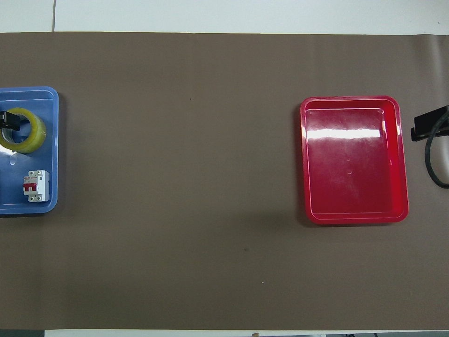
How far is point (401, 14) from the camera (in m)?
0.913
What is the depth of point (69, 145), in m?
0.866
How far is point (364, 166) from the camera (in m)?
0.851
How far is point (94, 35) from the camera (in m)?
0.891
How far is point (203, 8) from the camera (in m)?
0.917
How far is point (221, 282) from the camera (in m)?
0.823
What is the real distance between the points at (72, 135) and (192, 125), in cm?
32.7
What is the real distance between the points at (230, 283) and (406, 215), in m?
0.482
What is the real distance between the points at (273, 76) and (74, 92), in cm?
55.2
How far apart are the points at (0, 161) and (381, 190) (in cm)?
101.2
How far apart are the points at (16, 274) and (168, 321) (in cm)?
40.6
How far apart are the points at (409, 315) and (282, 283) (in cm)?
33.1
